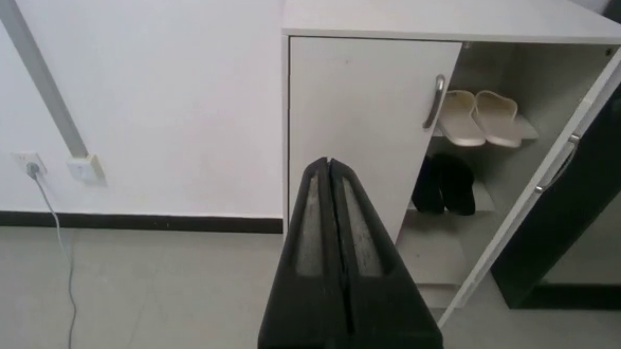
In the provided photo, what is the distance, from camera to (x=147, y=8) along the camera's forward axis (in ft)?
2.526

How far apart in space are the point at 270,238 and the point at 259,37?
70.7 cm

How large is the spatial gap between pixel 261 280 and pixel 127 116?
0.651 metres

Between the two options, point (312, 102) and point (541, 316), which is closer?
point (312, 102)

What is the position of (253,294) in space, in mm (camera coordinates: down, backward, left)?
(389, -1100, 187)

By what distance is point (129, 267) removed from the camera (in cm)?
113.4

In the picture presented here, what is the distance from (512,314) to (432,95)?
35.46 inches

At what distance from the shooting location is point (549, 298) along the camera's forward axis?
112.3 cm

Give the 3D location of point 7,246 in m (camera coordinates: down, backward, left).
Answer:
(0.254, -1.156, 1.063)

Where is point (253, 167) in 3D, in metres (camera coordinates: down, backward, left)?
(-0.022, -1.084, 0.182)

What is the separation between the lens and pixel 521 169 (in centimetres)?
81.4

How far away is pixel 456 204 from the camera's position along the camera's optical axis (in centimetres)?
89.8

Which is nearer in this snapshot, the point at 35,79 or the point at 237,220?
the point at 35,79

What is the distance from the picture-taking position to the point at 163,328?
100.2 centimetres

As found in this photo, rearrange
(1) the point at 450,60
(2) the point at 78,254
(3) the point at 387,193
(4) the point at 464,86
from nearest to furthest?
(1) the point at 450,60 < (3) the point at 387,193 < (4) the point at 464,86 < (2) the point at 78,254

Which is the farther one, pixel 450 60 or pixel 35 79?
pixel 35 79

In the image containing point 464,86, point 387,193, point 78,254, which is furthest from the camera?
point 78,254

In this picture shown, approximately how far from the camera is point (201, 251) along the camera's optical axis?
3.927 ft

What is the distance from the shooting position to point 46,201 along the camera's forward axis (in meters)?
1.137

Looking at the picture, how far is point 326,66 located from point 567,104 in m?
0.496

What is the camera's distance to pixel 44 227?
1.221m

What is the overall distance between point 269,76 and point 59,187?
0.815 metres

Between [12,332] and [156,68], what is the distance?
883 mm
